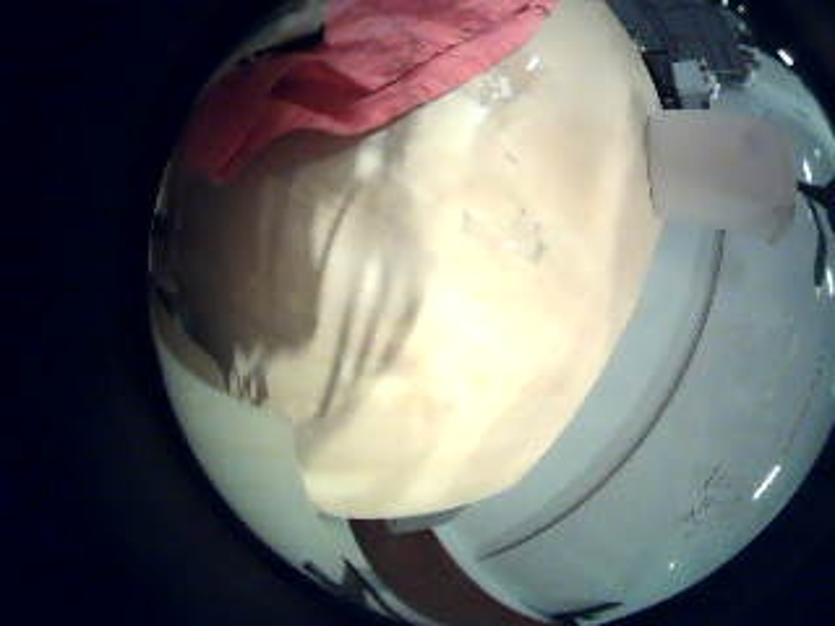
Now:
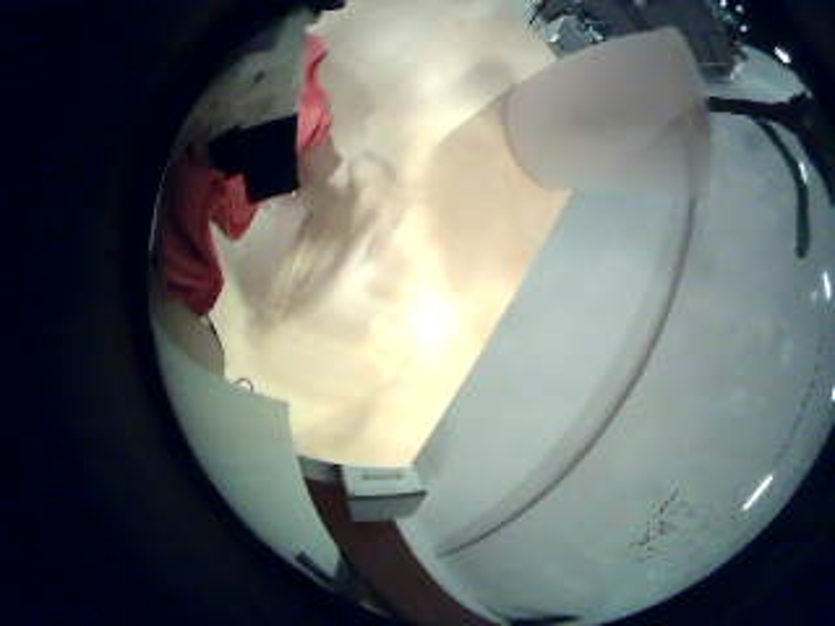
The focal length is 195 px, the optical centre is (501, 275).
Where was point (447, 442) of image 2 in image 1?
hidden
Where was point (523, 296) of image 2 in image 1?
hidden
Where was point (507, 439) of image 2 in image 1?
[562, 440]
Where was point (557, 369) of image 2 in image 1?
[611, 370]
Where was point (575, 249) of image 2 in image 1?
hidden
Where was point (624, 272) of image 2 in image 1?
[669, 277]
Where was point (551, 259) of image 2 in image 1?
hidden
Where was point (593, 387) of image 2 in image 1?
[646, 384]
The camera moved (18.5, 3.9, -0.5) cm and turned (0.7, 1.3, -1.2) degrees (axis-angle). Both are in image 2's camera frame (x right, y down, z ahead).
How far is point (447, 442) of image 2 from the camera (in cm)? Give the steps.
Match in image 1: hidden, so can't triangulate
Depth ≈ 72.5 cm
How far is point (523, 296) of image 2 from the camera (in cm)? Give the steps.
Match in image 1: hidden, so can't triangulate
Depth ≈ 82.9 cm
